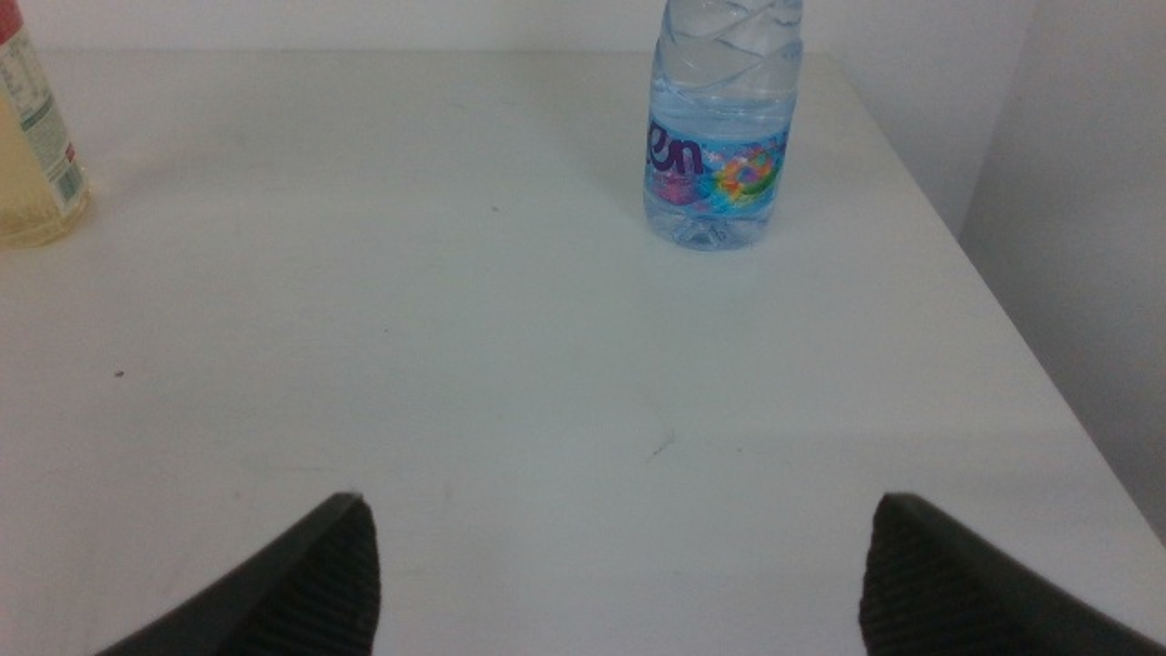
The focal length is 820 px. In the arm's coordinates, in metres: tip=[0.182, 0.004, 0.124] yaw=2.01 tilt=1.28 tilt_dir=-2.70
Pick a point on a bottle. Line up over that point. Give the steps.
Bottle: at (726, 62)
Where the gripper would land: below the picture
Error right in the picture ~ 0.051 m
Error up in the picture ~ 0.263 m
Picture right, in the arm's axes = (cos(yaw), sin(yaw)) = (cos(2.01), sin(2.01)) = (-0.425, 0.905)
Picture up, in the arm's axes = (-sin(yaw), cos(yaw)) = (-0.905, -0.425)
Move = error right * picture right + error up * picture up = 0.051 * (-0.425, 0.905) + 0.263 * (-0.905, -0.425) = (-0.260, -0.066) m
Goal = tip + move = (0.182, 0.004) + (-0.260, -0.066) = (-0.078, -0.062) m
Length of the move = sqrt((-0.260)**2 + (-0.066)**2) = 0.268 m
Lined up before moving (within 0.02 m)? 0.268 >= 0.02, so no
